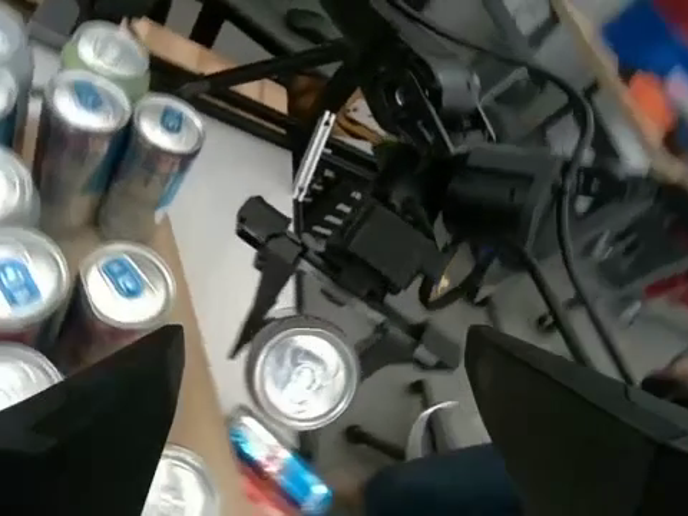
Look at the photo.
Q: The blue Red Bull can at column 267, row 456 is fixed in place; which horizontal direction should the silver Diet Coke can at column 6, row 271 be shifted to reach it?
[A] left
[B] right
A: [B]
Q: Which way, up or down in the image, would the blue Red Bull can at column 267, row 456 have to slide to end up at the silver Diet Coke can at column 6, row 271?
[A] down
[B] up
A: [B]
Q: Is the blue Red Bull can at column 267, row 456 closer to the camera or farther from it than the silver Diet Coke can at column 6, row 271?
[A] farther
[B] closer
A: [A]
